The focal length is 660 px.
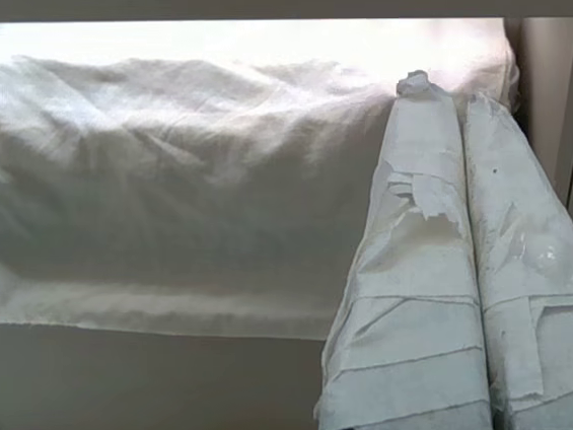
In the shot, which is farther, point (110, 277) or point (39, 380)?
point (39, 380)

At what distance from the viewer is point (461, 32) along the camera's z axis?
2.437ft

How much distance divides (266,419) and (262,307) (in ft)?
0.896

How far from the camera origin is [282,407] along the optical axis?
957 mm

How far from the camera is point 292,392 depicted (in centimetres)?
92.1

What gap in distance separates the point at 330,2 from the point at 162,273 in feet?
1.517

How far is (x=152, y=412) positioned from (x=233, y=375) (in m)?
0.183

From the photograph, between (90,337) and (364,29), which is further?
(90,337)

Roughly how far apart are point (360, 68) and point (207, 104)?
0.602 feet

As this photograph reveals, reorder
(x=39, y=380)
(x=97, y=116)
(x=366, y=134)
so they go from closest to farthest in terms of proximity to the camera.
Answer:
(x=366, y=134) → (x=97, y=116) → (x=39, y=380)

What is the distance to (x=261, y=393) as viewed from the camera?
0.934 m

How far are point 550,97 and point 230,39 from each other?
16.06 inches

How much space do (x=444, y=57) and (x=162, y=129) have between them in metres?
0.333

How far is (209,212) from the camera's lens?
790 millimetres

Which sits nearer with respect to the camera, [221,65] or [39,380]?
[221,65]

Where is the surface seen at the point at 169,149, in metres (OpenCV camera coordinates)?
(-0.129, -0.076, 0.778)

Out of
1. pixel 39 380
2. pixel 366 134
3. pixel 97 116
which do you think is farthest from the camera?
pixel 39 380

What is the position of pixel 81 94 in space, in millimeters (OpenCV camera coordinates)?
(-240, -146, 826)

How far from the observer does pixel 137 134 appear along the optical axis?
2.583 feet

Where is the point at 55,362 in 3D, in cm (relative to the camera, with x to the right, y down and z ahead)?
(-29.9, 19.2, 95.1)

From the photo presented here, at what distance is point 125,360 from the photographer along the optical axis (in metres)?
0.917

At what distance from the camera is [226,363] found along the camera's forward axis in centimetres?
88.3

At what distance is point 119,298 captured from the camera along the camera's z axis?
84.2 centimetres
